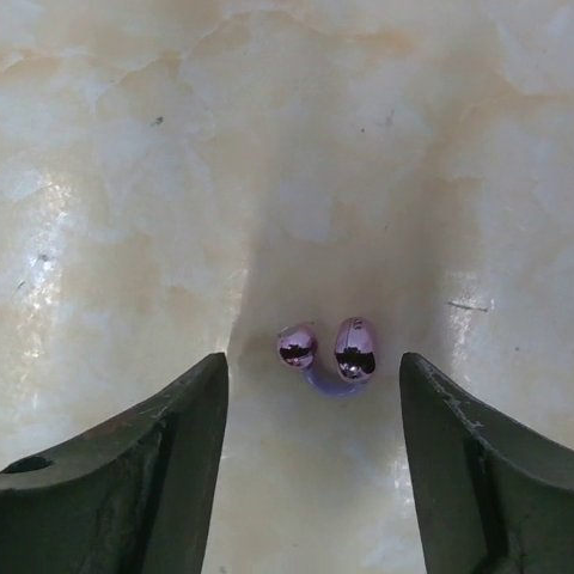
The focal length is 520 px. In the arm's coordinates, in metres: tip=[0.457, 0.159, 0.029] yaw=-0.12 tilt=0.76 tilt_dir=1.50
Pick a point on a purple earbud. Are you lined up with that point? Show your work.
Purple earbud: at (358, 335)
Going straight down, the gripper lands at: (315, 356)
Gap right in the picture ≈ 0.013 m
Gap up in the picture ≈ 0.007 m
Picture right, in the arm's axes = (cos(yaw), sin(yaw)) = (cos(-0.12), sin(-0.12)) = (0.993, -0.120)
Picture up, in the arm's axes = (-sin(yaw), cos(yaw)) = (0.120, 0.993)
Move = gap right × picture right + gap up × picture up = 0.013 × (0.993, -0.120) + 0.007 × (0.120, 0.993) = (0.014, 0.005) m
Goal = tip + move = (0.457, 0.159) + (0.014, 0.005) = (0.471, 0.164) m
Distance to move = √(0.014² + 0.005²) = 0.015 m
Lined up (within 0.02 m)? 0.015 < 0.02, so yes
